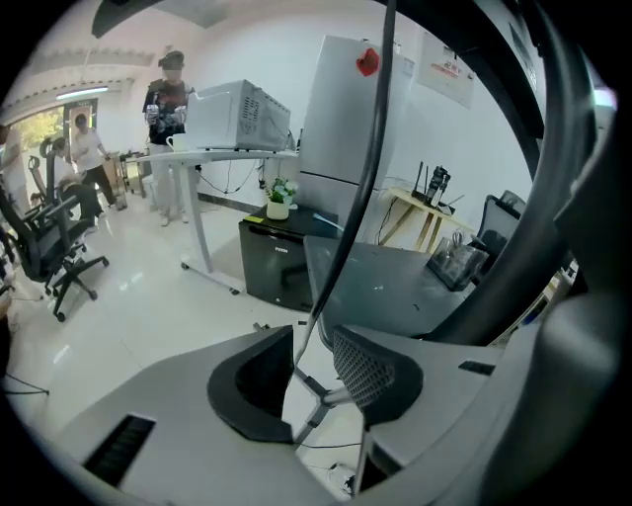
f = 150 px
- the spot at pixel (303, 139) vs the spot at pixel (217, 247) closest: The spot at pixel (303, 139).
- closest between the spot at pixel (194, 345) and the spot at pixel (213, 149): The spot at pixel (213, 149).
- sensor-to-spot at pixel (359, 172) distance: 776mm.
